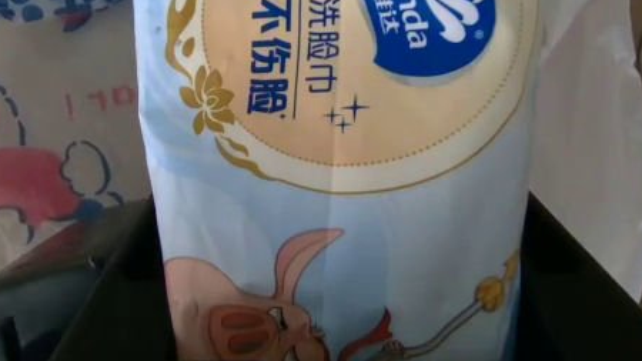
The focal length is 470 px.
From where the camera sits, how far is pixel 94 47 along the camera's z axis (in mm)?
228

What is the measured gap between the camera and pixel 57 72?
22.1 centimetres

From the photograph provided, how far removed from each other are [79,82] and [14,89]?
0.096 ft

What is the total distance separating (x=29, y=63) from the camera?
0.701 feet

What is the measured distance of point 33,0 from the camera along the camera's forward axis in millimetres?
209

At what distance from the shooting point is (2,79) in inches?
8.16

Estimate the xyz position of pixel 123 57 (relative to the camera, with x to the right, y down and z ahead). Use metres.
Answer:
(-0.104, -0.065, 0.234)

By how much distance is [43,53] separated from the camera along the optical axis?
21.7 cm

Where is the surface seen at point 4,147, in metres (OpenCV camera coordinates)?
(-0.151, -0.016, 0.209)

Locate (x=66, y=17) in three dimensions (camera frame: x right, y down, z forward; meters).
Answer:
(-0.128, -0.082, 0.220)

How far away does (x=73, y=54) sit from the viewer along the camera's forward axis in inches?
8.82

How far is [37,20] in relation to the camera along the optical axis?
8.36 inches

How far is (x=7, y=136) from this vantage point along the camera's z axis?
21.0 cm
